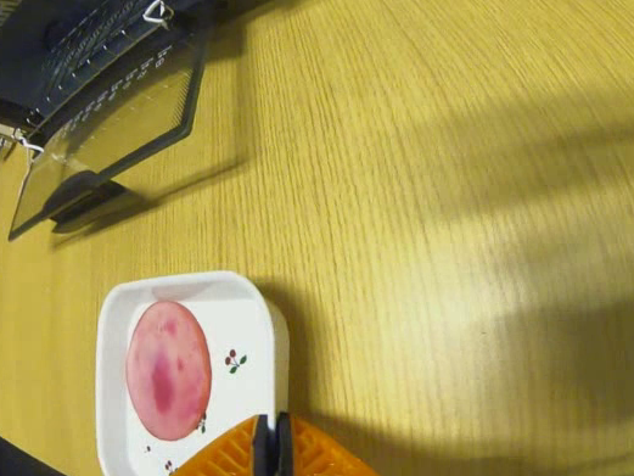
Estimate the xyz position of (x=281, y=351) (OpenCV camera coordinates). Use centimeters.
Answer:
(-1.3, 5.0, 14.8)

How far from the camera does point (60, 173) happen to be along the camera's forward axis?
0.249 m

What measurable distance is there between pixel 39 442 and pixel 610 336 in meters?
0.456

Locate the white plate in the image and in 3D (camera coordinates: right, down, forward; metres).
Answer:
(239, 314), at (-0.035, 0.040, 0.175)

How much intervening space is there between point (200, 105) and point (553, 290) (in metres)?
0.245

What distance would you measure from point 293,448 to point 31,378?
1.160 ft

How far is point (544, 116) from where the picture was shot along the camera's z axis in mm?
145

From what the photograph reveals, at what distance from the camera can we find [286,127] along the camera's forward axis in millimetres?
212

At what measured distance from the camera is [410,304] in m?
0.155

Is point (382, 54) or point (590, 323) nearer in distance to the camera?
point (590, 323)

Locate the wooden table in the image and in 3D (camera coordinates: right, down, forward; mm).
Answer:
(470, 180), at (64, -28, 157)

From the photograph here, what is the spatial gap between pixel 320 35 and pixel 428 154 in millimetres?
119

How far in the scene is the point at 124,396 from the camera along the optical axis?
196 mm

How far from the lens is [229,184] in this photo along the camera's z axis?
0.222 m

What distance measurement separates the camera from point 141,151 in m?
0.190

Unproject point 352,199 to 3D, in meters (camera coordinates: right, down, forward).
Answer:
(0.016, -0.021, 0.181)

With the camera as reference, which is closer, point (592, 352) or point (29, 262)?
point (592, 352)

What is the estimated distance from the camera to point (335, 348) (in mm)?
165

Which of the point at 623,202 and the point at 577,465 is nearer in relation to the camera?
the point at 577,465
